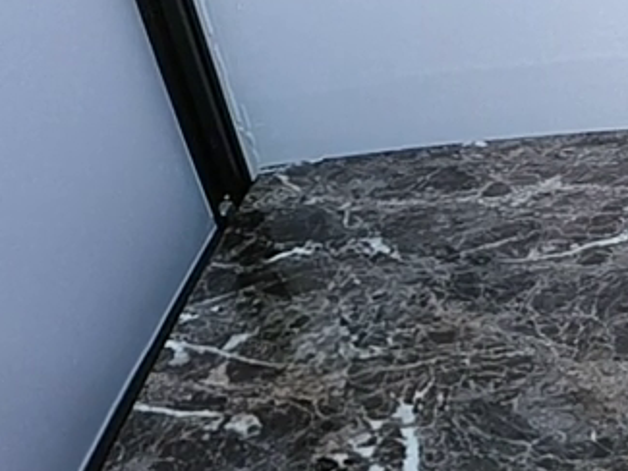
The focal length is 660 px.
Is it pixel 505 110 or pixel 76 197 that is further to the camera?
pixel 505 110

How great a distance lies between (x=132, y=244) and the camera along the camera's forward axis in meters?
0.401

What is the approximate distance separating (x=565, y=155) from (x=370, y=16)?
0.160 m

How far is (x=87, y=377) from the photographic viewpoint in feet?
1.106

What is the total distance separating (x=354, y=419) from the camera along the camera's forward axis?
255 millimetres

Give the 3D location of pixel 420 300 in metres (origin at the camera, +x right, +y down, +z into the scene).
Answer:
(0.050, 0.030, 0.308)

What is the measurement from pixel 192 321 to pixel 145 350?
0.218 ft

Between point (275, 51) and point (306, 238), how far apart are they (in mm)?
160

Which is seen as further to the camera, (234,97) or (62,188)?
(234,97)

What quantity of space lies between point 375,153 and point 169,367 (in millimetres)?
217

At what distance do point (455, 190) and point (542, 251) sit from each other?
0.084 m

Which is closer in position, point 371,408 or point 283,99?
point 371,408

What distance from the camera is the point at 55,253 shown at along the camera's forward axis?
0.328 meters

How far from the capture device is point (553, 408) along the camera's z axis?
0.231 m

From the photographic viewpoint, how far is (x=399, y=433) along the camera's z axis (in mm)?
243

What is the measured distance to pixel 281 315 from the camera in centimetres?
32.5

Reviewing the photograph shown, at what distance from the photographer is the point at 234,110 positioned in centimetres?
49.9

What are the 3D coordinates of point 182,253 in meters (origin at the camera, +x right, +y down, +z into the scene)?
(-0.092, 0.012, 0.458)

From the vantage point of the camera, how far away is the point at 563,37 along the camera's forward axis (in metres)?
0.410

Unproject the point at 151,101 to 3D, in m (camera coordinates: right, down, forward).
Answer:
(-0.112, -0.093, 0.445)

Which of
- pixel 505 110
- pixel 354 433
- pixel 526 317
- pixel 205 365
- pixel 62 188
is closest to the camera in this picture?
pixel 354 433

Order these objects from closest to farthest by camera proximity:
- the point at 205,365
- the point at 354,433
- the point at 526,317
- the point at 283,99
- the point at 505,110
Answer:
the point at 354,433 → the point at 526,317 → the point at 205,365 → the point at 505,110 → the point at 283,99

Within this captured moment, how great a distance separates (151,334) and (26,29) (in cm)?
19.7
